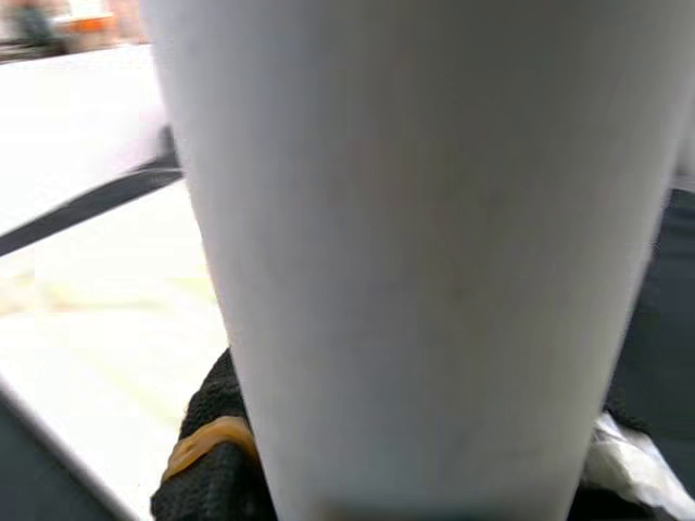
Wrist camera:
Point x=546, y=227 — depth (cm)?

4.1 cm

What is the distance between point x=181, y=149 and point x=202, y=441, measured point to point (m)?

0.041 m

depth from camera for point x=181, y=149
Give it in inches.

2.0 in

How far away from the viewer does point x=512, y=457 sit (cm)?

5.6 cm

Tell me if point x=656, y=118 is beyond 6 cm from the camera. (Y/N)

N

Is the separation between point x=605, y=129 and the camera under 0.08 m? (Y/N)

Y

